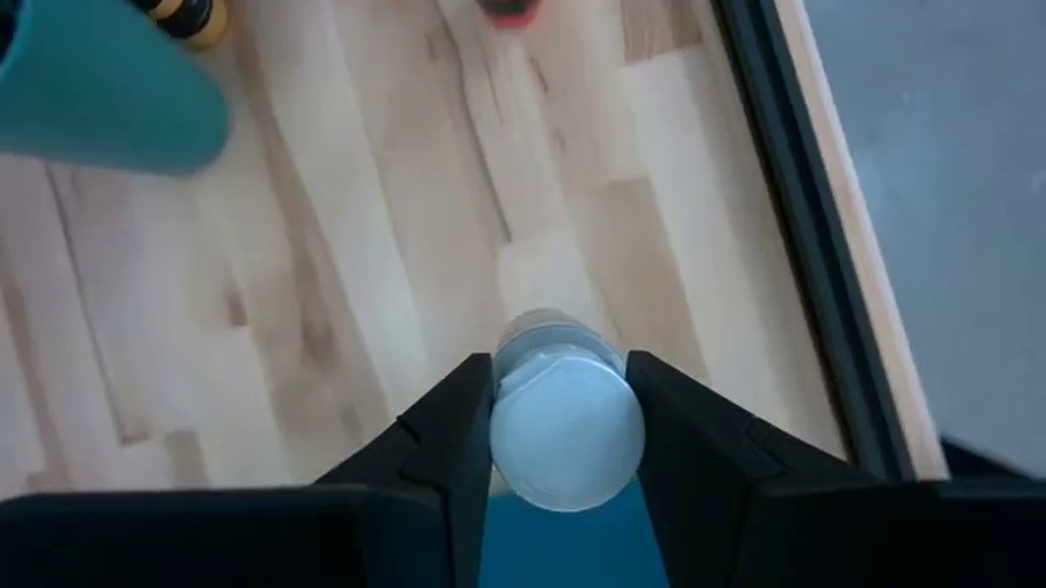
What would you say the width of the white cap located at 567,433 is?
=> 26 millimetres.
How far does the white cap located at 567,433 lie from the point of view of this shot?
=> 90 millimetres.
